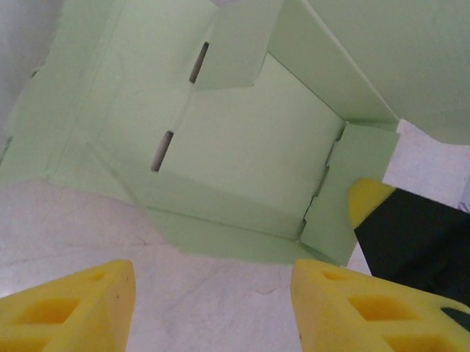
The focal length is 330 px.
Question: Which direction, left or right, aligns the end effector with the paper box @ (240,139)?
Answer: Right

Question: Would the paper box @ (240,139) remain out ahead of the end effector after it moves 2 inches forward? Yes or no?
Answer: Yes

